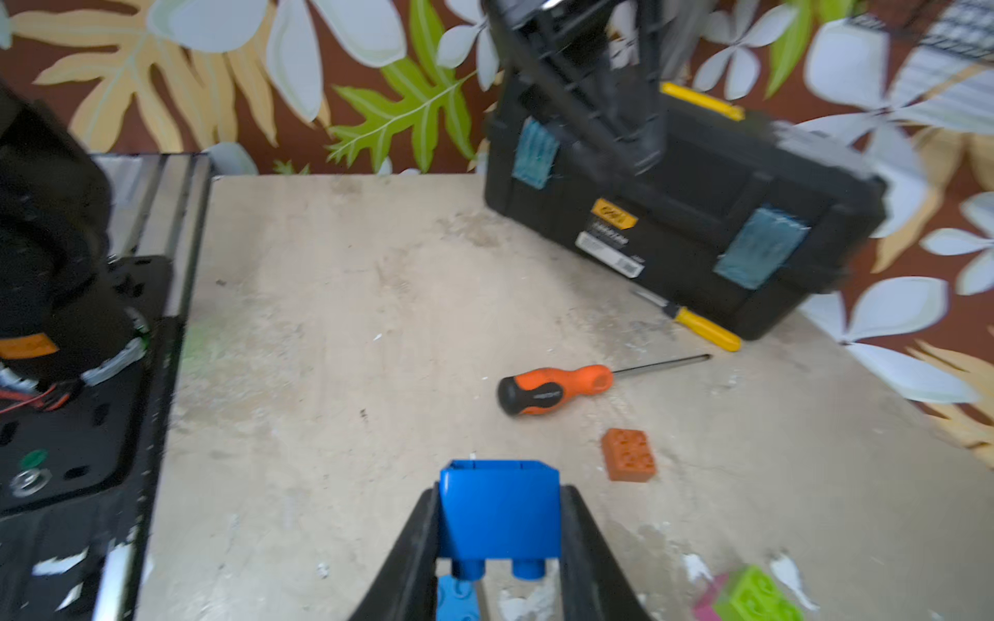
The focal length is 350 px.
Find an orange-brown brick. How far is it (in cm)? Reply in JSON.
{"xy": [629, 462], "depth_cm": 26.0}
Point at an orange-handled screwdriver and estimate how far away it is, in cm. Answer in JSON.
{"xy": [536, 391], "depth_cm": 27.6}
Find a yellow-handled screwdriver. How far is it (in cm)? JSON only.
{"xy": [705, 328], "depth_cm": 39.9}
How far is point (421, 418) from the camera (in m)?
0.274
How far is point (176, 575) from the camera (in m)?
0.188
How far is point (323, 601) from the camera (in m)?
0.193
